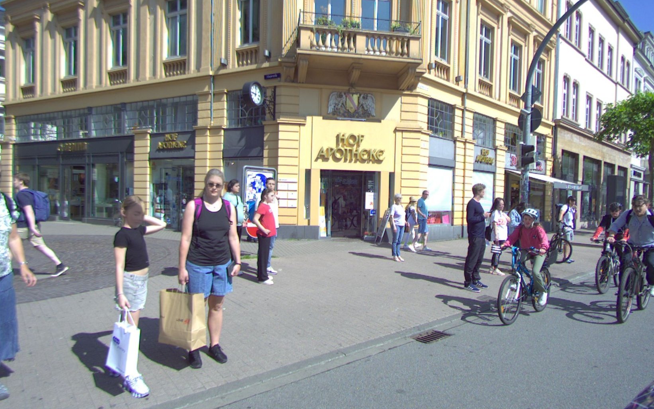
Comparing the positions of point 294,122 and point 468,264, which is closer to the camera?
point 468,264

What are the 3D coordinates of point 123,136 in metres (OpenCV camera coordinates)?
(-8.59, -2.75, 16.65)

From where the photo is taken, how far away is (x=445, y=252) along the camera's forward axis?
1131 centimetres

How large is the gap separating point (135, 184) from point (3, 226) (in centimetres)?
1448

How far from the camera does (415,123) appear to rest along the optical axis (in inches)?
540

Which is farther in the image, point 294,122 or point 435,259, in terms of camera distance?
point 294,122

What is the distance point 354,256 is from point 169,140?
941 centimetres

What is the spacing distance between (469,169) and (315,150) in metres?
6.73

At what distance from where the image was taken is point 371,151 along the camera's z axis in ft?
43.9

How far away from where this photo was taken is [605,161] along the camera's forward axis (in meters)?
27.7

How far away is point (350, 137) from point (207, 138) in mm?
5335

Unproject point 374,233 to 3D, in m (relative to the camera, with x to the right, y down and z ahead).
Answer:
(1.66, 0.97, 13.87)

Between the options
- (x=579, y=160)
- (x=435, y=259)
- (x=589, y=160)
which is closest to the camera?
(x=435, y=259)

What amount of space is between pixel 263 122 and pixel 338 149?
2.72 m

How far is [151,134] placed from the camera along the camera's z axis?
15891mm

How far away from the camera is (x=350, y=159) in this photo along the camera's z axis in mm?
13345

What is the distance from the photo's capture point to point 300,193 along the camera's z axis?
13.2 m

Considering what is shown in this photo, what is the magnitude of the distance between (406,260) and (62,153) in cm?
1737

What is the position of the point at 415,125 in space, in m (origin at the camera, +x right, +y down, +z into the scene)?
(3.05, -2.59, 13.56)

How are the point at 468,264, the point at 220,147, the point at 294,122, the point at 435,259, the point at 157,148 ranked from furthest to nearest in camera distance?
the point at 157,148 → the point at 220,147 → the point at 294,122 → the point at 435,259 → the point at 468,264

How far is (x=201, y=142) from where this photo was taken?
14609 mm

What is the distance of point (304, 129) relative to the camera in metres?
13.1

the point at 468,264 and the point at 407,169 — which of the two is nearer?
the point at 468,264
